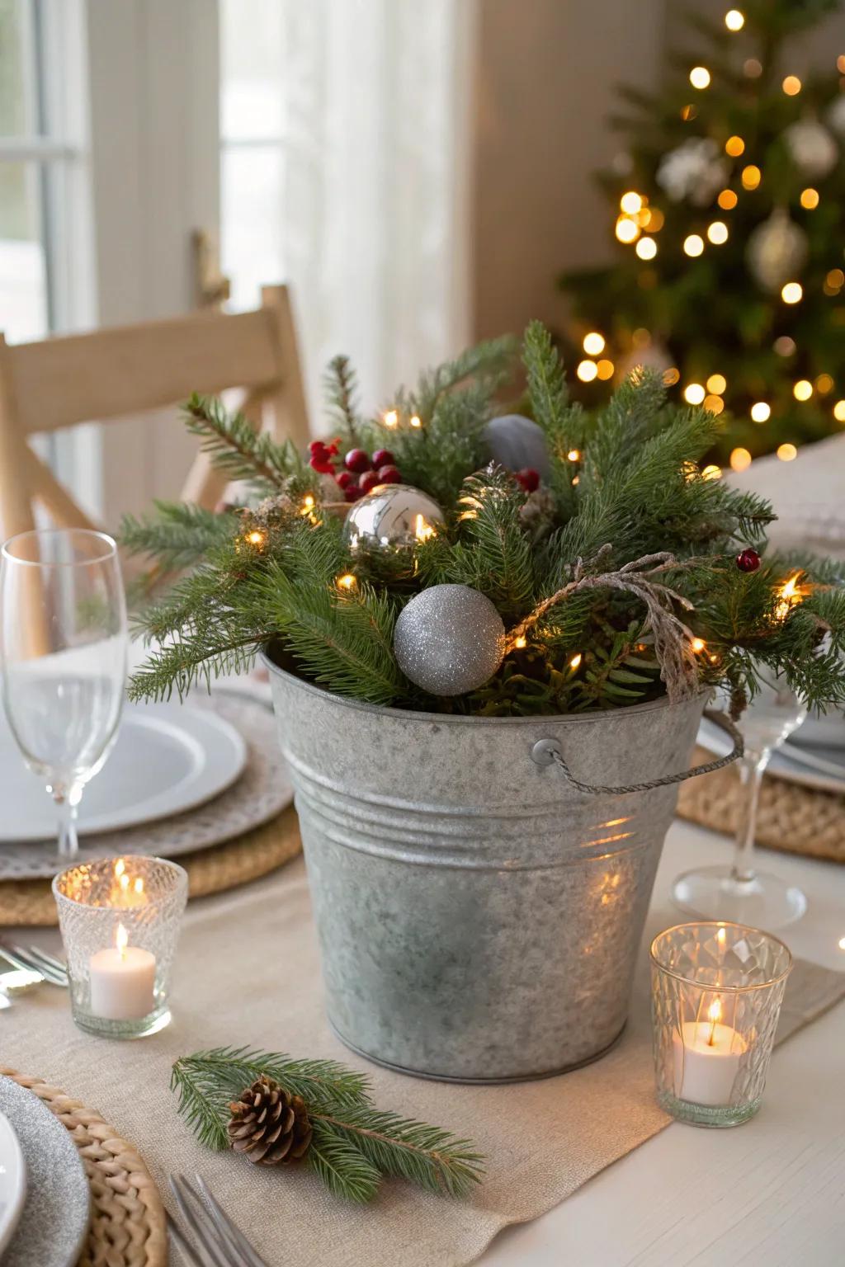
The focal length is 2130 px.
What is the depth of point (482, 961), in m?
0.956
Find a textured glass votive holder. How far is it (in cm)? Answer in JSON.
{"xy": [715, 1018], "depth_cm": 93.2}
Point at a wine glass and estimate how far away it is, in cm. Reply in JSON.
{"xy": [743, 872], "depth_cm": 114.6}
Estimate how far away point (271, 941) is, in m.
1.094
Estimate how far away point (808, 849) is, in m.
1.191
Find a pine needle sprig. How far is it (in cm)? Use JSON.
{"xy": [333, 1123], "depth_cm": 91.1}
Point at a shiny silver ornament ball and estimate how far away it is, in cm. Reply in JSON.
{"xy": [449, 640], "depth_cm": 89.2}
